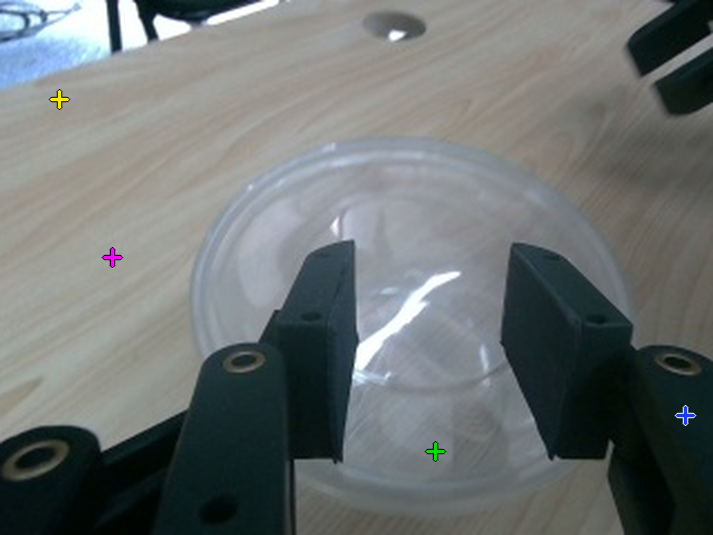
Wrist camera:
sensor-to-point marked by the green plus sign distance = 16.7 centimeters
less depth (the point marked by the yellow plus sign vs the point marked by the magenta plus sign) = The point marked by the magenta plus sign
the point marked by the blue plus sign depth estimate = 5.8 centimeters
